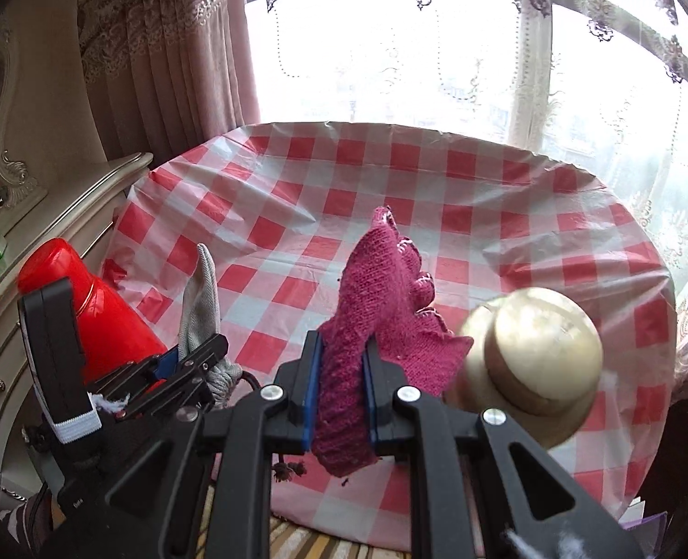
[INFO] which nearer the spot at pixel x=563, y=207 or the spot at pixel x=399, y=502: The spot at pixel x=399, y=502
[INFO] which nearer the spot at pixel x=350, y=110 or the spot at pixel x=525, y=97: The spot at pixel x=525, y=97
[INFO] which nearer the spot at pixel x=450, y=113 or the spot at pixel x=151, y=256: The spot at pixel x=151, y=256
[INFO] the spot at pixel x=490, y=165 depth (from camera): 45.8 cm
